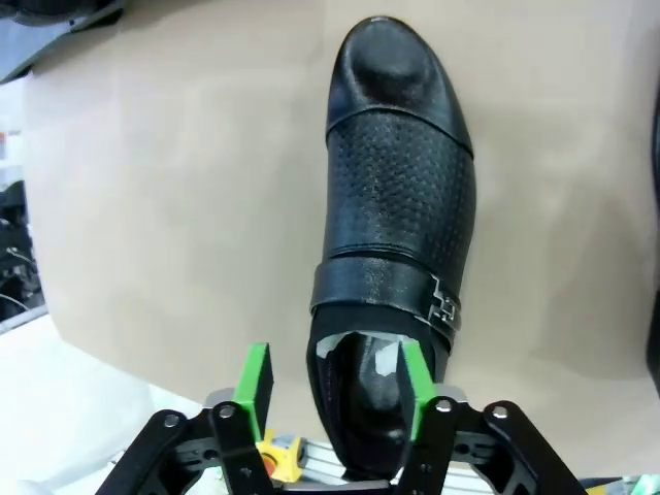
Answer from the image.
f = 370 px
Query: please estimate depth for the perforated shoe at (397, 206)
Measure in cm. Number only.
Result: 17.8
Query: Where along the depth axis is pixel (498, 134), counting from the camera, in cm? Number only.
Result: 20.6
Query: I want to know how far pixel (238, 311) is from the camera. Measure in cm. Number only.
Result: 31.5
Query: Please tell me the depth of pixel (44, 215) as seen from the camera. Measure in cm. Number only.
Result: 40.7
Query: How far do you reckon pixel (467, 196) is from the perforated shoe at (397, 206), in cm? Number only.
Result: 4.9
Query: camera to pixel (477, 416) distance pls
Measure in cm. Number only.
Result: 9.9
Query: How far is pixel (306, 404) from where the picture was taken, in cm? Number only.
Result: 31.7
